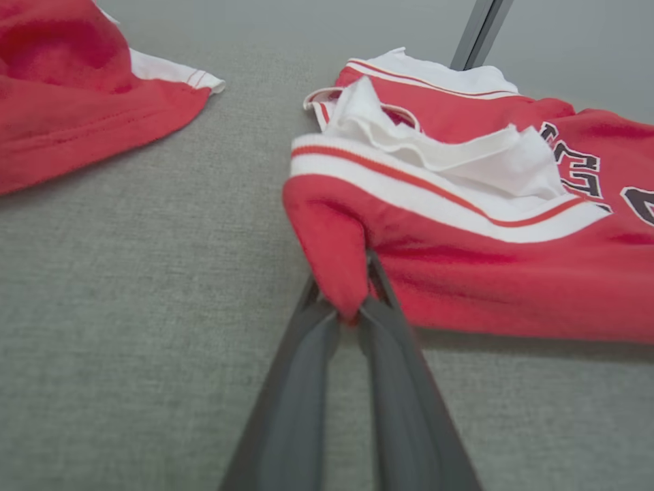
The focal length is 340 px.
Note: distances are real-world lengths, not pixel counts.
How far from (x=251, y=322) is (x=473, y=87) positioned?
240mm

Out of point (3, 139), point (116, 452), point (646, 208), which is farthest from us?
point (646, 208)

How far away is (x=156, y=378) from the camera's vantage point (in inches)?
4.48

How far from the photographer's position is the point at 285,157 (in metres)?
0.18

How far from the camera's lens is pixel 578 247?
0.14m

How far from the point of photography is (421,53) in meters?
0.58

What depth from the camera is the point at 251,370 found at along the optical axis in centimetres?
11.8

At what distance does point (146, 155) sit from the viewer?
0.17 m

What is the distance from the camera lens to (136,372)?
114 millimetres

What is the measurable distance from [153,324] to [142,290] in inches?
0.59

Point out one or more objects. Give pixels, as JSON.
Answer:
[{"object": "white sleeve band", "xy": [438, 197]}]

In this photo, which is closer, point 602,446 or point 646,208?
point 602,446

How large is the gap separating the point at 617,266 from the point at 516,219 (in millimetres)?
46

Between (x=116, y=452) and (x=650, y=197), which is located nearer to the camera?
(x=116, y=452)

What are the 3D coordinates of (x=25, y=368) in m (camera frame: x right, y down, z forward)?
(-0.096, 0.039, 0.111)

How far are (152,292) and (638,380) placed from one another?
20.3 cm

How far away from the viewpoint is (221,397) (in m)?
0.11

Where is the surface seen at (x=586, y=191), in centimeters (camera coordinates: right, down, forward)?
(16.0, -3.3, 18.9)
